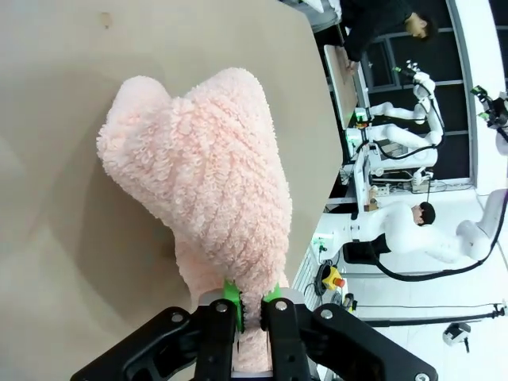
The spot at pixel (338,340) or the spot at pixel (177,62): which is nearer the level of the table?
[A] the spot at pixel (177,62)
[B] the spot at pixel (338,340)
[A] the spot at pixel (177,62)
